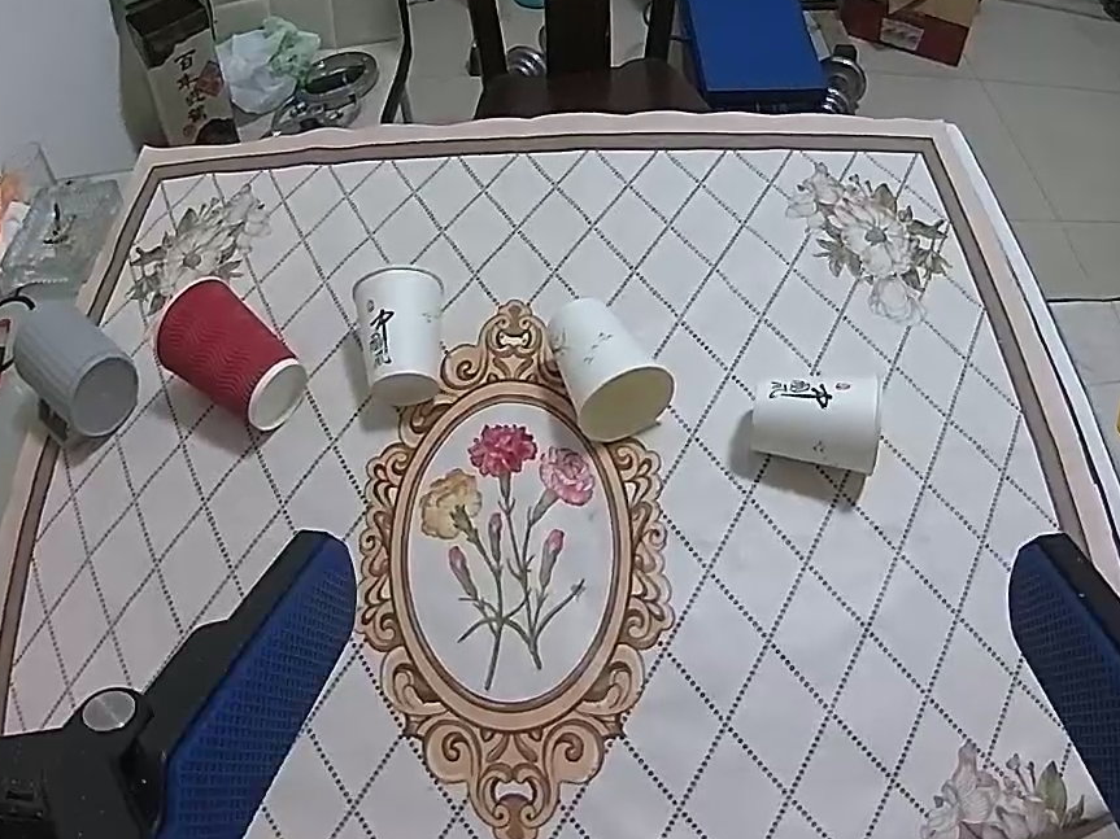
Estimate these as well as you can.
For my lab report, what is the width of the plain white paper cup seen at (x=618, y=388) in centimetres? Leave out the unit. 6.1
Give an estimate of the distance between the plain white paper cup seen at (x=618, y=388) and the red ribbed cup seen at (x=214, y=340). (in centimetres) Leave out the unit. 30.6
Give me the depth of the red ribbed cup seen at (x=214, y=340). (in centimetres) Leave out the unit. 52.2
